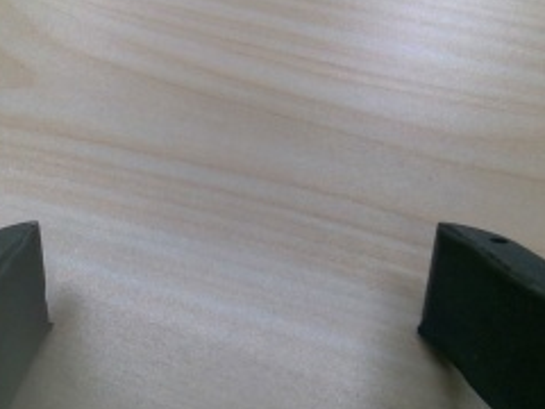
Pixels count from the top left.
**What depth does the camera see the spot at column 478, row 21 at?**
Approximately 17 cm.

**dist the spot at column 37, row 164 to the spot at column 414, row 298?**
Approximately 10 cm.

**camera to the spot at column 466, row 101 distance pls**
Approximately 15 cm.

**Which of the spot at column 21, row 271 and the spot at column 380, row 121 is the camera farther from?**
The spot at column 380, row 121.

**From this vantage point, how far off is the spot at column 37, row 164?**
Approximately 13 cm.

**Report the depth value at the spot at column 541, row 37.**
Approximately 17 cm.

